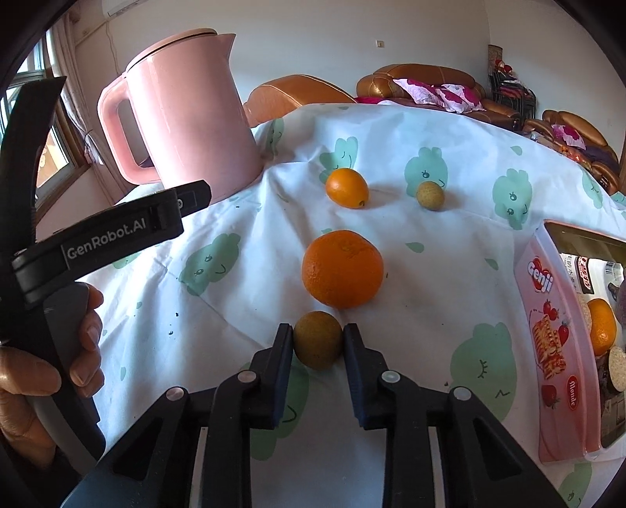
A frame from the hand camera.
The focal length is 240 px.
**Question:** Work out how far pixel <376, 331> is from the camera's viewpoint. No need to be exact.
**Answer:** about 0.13 meters

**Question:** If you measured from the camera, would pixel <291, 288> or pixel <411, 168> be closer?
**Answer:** pixel <291, 288>

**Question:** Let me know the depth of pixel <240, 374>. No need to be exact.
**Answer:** about 0.08 meters

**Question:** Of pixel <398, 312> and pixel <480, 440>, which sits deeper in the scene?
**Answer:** pixel <398, 312>

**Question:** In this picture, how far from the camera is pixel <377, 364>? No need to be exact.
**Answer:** about 0.09 meters

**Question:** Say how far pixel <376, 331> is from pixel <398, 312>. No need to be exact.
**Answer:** about 0.02 meters

